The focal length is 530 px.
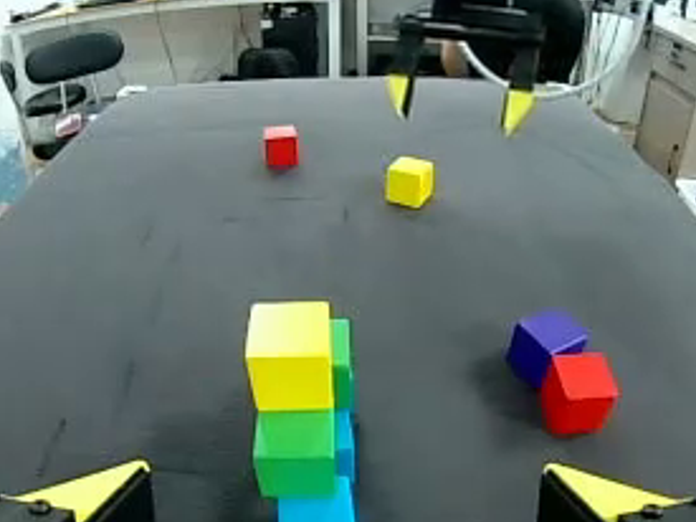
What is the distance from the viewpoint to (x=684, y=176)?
1.752 meters

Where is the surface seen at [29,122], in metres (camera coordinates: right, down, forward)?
(-1.491, -0.659, 2.122)

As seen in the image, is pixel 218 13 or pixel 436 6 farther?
pixel 218 13

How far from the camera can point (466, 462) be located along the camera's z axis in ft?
0.805

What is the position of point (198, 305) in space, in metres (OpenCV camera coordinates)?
(-0.099, 0.029, 0.344)

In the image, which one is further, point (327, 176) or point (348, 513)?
point (327, 176)

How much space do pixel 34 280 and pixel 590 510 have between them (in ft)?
1.337

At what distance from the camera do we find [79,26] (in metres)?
2.428

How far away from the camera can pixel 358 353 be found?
1.013ft

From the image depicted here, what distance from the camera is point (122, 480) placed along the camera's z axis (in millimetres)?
92

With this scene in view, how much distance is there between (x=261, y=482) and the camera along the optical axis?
7.49 inches

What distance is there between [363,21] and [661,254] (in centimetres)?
242.3

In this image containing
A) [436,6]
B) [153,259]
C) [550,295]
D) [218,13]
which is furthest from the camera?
[218,13]

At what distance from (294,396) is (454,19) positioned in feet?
1.240

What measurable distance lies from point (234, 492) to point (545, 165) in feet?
1.441

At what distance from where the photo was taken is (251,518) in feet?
0.723

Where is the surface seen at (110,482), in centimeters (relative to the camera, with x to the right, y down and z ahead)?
(-4.7, 4.3, 9.0)

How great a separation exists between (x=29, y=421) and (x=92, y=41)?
1506mm

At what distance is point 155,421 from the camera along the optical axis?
0.264 metres

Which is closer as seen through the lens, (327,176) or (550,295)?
(550,295)

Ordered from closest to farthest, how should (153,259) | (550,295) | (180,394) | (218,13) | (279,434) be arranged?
(279,434) → (180,394) → (550,295) → (153,259) → (218,13)

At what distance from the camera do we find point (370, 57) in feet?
8.712

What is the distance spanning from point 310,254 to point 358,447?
0.172 metres
